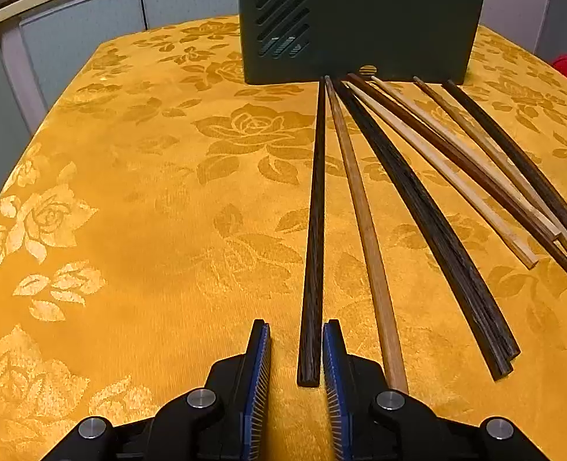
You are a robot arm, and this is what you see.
Can you tell how far the point at [342, 282] is from the camera?
[A] 10 inches [B] 6 inches
B
i need the depth for the point at [477, 32]
[A] 6 inches [B] 9 inches [C] 13 inches [D] 18 inches
D
Between the point at [526, 146] and the point at [492, 400], what's closest to the camera?
[A] the point at [492, 400] [B] the point at [526, 146]
A
Say the depth of the point at [521, 421].
[A] 16 inches [B] 4 inches [C] 8 inches
B
How much farther off is the point at [483, 65] than the point at [186, 85] (inches)? A rough figure will do.
2 inches
